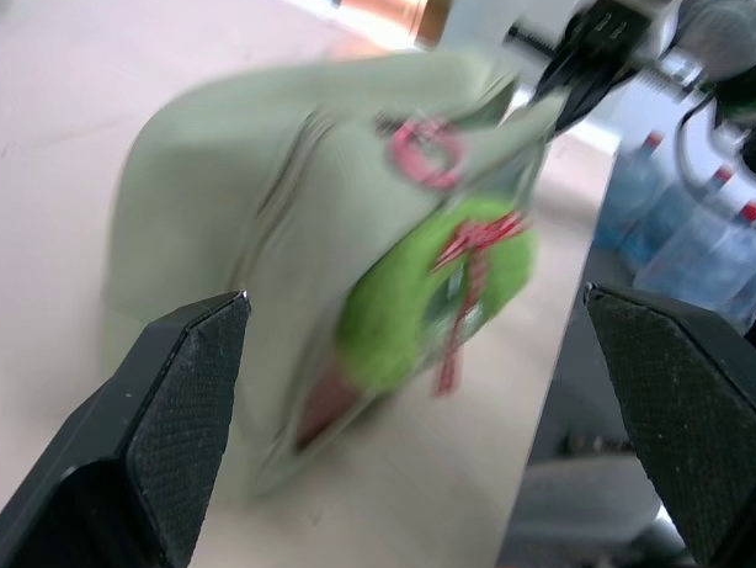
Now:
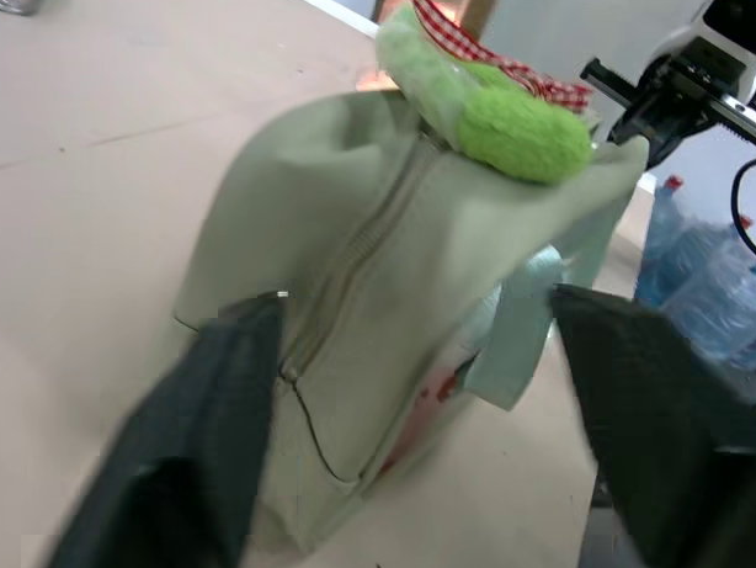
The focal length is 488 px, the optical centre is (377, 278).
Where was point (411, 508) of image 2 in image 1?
[357, 463]
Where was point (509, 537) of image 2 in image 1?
[453, 484]
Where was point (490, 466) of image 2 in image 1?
[437, 421]
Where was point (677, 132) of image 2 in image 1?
[597, 85]
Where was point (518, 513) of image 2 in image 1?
[464, 461]
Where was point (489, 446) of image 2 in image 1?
[436, 403]
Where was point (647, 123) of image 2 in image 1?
[572, 79]
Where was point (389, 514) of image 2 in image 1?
[335, 470]
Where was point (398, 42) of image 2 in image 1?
moved
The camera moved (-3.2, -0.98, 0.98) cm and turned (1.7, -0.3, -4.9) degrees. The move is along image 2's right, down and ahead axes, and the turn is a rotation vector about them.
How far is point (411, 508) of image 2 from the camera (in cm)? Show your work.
Match in image 1: (357, 463)
Lens distortion: small
With the camera's turn undone = (357, 463) rotated by (-1.7, 0.3, 4.9) degrees = (343, 477)
Disparity in x = 343 - 411 = -68 px
Pixels from centre = 343 - 377 = -34 px
Depth = (focal length × move right - pixels from centre × move ahead) / disparity = (488 × (-3.2) - (-34) × 0.98) / (-68) = (-1561.6 - (-33.32)) / (-68) = -1528.28 / (-68) = 22.5 cm
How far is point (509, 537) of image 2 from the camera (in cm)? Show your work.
Match in image 1: (453, 484)
Lens distortion: small
With the camera's turn undone = (453, 484) rotated by (-1.7, 0.3, 4.9) degrees = (438, 507)
Disparity in x = 438 - 509 = -71 px
Pixels from centre = 438 - 377 = 61 px
Depth = (focal length × move right - pixels from centre × move ahead) / disparity = (488 × (-3.2) - 61 × 0.98) / (-71) = (-1561.6 - 59.78) / (-71) = -1621.38 / (-71) = 22.8 cm
